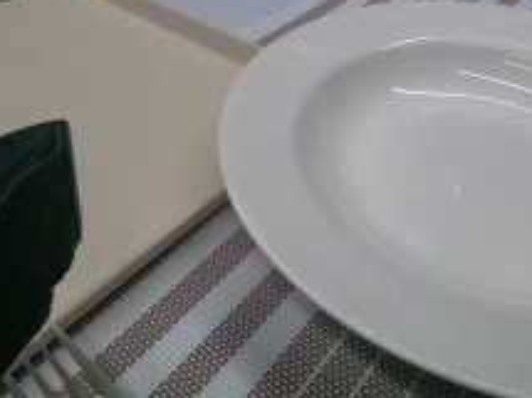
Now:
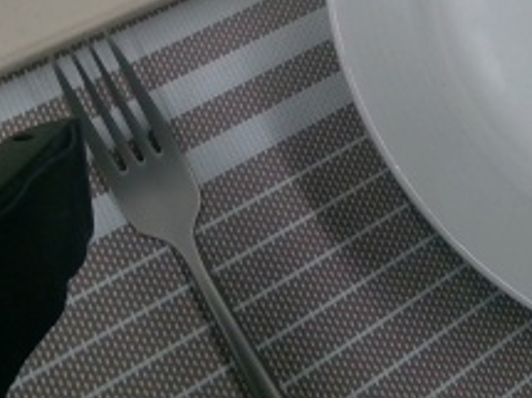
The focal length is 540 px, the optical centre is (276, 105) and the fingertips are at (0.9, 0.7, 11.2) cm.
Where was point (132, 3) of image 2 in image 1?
[80, 296]
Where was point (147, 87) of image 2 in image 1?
[109, 381]
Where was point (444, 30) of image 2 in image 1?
[359, 223]
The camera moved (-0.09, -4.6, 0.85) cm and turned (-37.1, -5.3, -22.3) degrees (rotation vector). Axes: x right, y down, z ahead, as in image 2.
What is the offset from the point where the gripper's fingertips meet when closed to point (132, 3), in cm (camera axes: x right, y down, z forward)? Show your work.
Same point in image 1: (80, 296)
Lens distortion: small
Without the rotation = (80, 296) rotated by (37.1, 5.3, 22.3) degrees = (143, -139)
Disparity in y = -139 - 3 = -142 px
Pixels from centre = -139 - 105 = -244 px
Depth = (focal length * move down - pixels from centre * move ahead) / disparity = (540 * (-4.6) - (-244) * 0.85) / (-142) = (-2484 - (-207.4)) / (-142) = -2276.6 / (-142) = 16.0 cm
Right of the camera = (x - centre x) * depth / focal length = (132 - 276) * 16.0 / 540 = -4.3 cm
Down from the camera = (y - centre y) * depth / focal length = (3 - 105) * 16.0 / 540 = -3.0 cm
Offset = (right, down, depth) - fingertips = (-4.3, -3.0, 16.0) - (0.9, 0.7, 11.2) = (-5.2, -3.7, 4.8) cm
Would closing now pinch that exact spot? no
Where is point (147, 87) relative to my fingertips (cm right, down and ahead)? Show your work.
Same point in image 1: (109, 381)
Lens distortion: small
Without the rotation = (109, 381) rotated by (37.1, 5.3, 22.3) degrees = (154, -51)
Disparity in y = -51 - 87 = -138 px
Pixels from centre = -51 - 105 = -156 px
Depth = (focal length * move down - pixels from centre * move ahead) / disparity = (540 * (-4.6) - (-156) * 0.85) / (-138) = (-2484 - (-132.6)) / (-138) = -2351.4 / (-138) = 17.0 cm
Right of the camera = (x - centre x) * depth / focal length = (147 - 276) * 17.0 / 540 = -4.1 cm
Down from the camera = (y - centre y) * depth / focal length = (87 - 105) * 17.0 / 540 = -0.6 cm
Offset = (right, down, depth) - fingertips = (-4.1, -0.6, 17.0) - (0.9, 0.7, 11.2) = (-5.0, -1.3, 5.8) cm
Would closing now pinch that exact spot? no
